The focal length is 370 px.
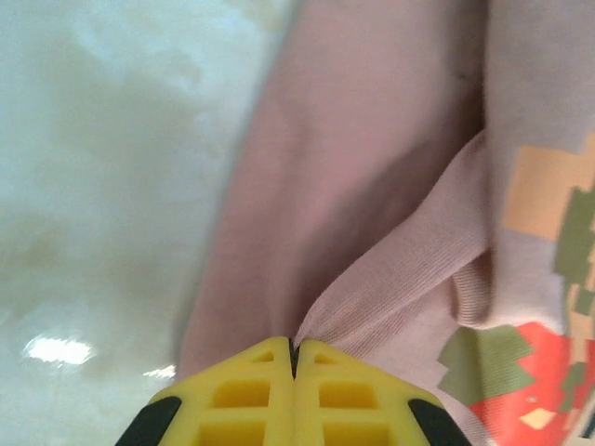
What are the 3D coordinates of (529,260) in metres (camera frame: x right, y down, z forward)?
(0.065, 0.009, 0.099)

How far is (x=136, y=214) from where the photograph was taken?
0.353 ft

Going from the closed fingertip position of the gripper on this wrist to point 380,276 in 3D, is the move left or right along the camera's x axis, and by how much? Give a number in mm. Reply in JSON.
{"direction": "right", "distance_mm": 25}

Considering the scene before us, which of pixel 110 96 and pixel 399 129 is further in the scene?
pixel 399 129

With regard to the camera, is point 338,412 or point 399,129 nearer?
point 338,412

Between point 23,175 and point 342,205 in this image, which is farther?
point 342,205

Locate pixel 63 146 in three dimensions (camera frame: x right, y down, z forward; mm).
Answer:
(-63, -22, 100)

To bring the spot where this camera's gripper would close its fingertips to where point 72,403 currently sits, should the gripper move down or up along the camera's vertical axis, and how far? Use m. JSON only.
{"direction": "down", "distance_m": 0.019}

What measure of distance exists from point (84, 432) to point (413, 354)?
10.7 centimetres

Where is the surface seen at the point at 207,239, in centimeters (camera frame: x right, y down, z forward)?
(-2.6, 0.4, 11.4)

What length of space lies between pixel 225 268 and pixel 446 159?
0.09 meters

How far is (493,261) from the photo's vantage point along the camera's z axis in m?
0.10

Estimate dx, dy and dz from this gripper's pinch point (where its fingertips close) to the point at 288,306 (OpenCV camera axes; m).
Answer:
(-0.002, -0.008, 0.027)

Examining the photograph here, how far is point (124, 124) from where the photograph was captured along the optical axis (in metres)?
0.10

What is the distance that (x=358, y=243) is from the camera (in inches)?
4.94

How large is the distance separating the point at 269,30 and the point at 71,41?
5.6 cm

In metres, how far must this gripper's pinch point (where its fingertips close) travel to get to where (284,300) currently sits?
0.03

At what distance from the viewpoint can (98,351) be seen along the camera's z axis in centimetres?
10.9

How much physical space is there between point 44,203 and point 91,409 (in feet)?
0.21

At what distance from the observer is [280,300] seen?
0.394 ft

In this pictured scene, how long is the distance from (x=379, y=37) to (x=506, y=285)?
0.09 metres

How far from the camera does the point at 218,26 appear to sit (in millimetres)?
108

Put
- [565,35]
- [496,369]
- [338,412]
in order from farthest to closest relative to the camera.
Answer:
[496,369]
[565,35]
[338,412]

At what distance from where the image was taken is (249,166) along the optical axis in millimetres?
115

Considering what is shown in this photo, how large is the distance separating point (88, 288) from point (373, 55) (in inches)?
4.54

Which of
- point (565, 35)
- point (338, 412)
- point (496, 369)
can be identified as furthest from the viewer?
point (496, 369)

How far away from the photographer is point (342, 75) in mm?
119
